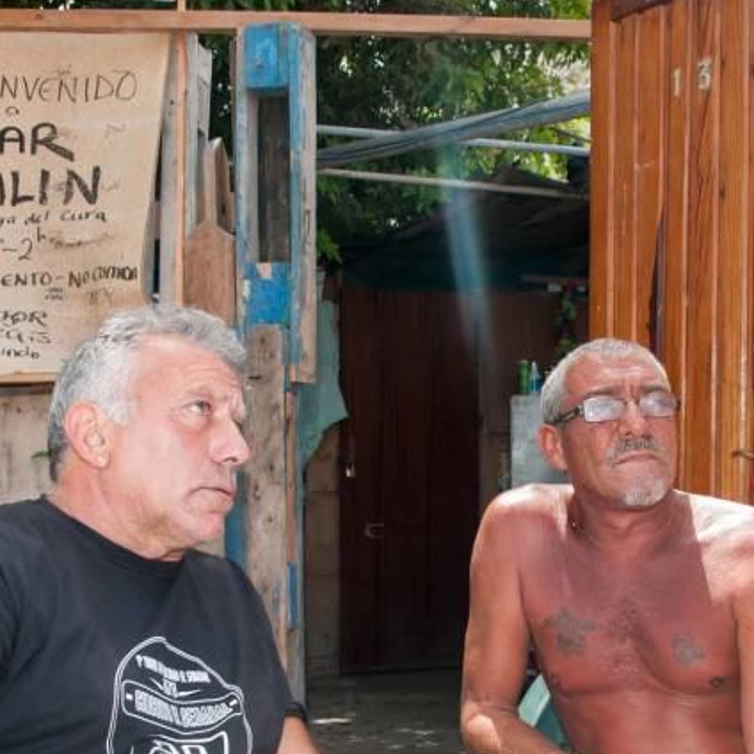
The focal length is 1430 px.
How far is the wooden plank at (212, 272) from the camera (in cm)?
417.2
